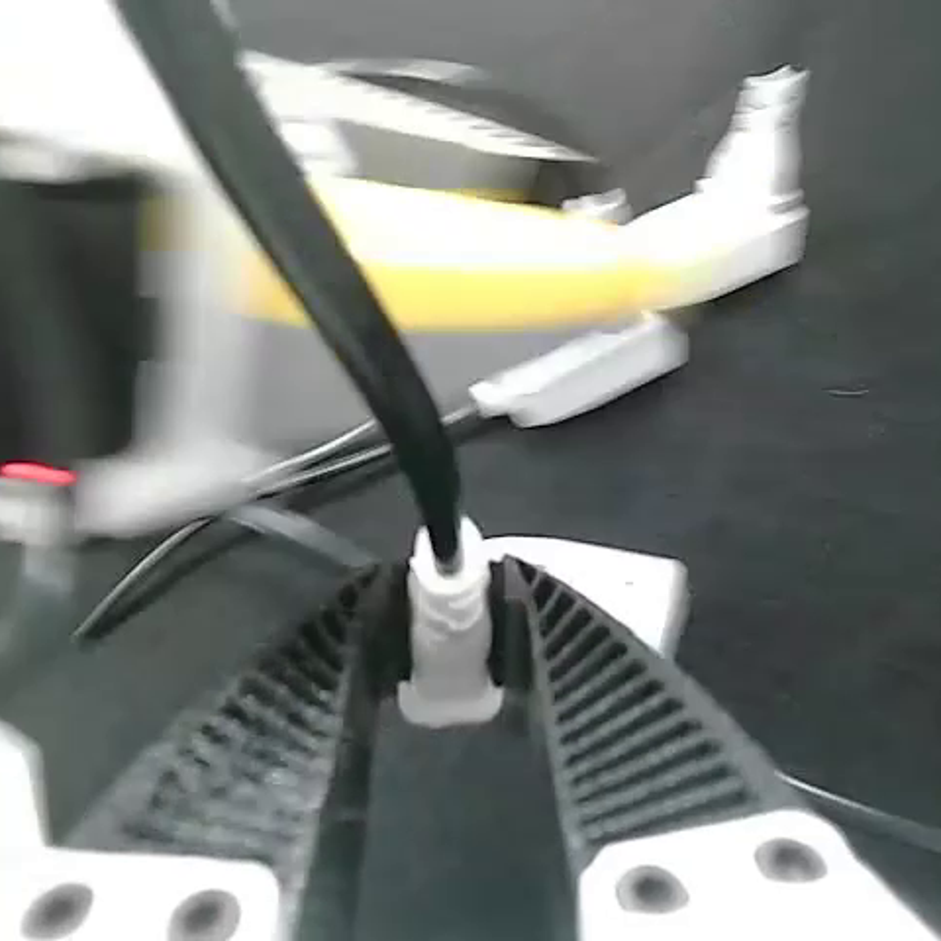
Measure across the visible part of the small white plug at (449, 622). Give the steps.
True size ≈ 1.1 cm
Endpoints: (410, 625), (491, 619)
Apparent size = sqrt((491 - 410)^2 + (625 - 619)^2) = 81 px
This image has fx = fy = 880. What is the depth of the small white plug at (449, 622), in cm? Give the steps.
Distance from the camera = focal length * true size / apparent size = 880 * 1.1 / 81 = 12.0 cm
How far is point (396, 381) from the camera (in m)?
0.083
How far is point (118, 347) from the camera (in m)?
0.080
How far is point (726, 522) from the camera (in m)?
0.219
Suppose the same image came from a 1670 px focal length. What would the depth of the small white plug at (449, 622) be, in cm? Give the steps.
Distance from the camera = focal length * true size / apparent size = 1670 * 1.1 / 81 = 22.7 cm
